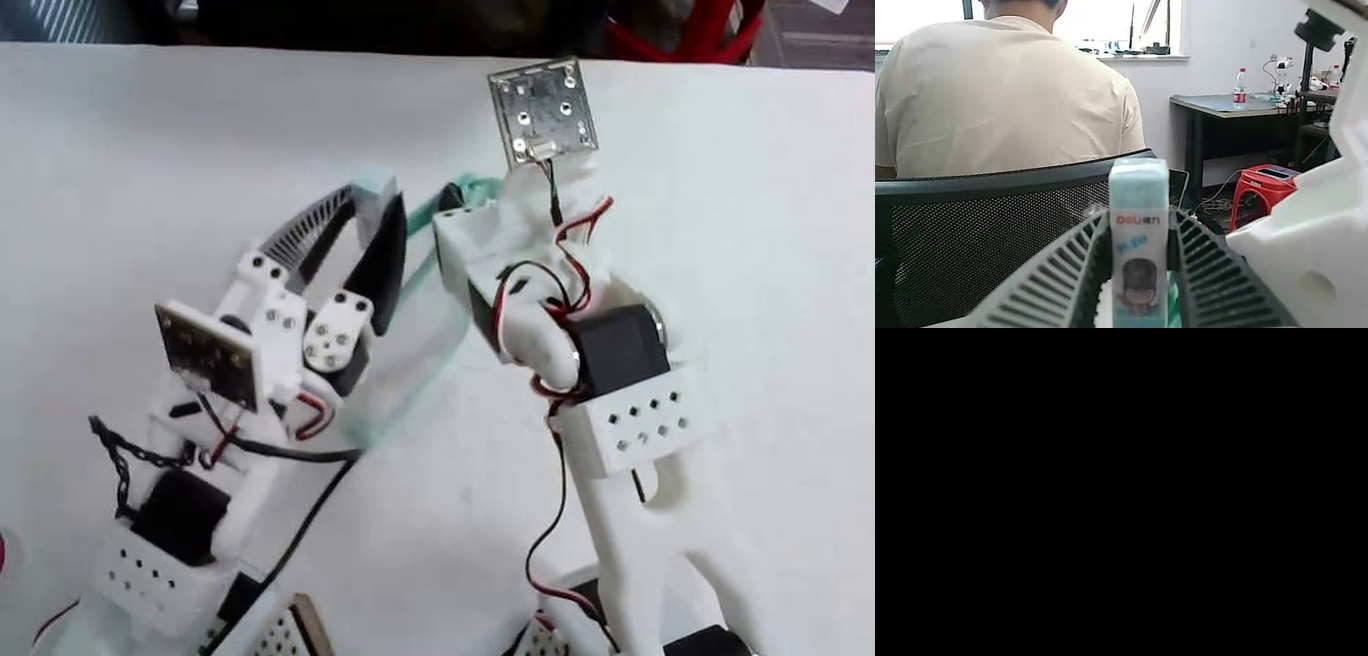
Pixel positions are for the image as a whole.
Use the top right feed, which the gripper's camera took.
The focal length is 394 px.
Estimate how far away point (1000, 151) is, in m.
0.574
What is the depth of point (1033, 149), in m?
0.589
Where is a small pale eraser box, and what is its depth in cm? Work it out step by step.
Location: (1139, 256)
Edges: (1112, 253), (1166, 253)
Size in the image = 1166 − 1112 = 54 px
Physical size ≈ 1.6 cm
Depth = focal length × physical size / size in the image = 394 × 1.6 / 54 = 11.7 cm
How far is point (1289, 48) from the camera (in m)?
2.795
